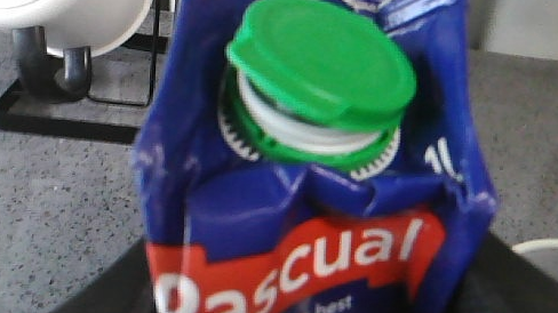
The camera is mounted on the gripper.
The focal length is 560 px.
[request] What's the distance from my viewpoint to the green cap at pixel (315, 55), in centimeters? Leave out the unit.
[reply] 7.5
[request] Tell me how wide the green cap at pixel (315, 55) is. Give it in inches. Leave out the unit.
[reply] 1.0
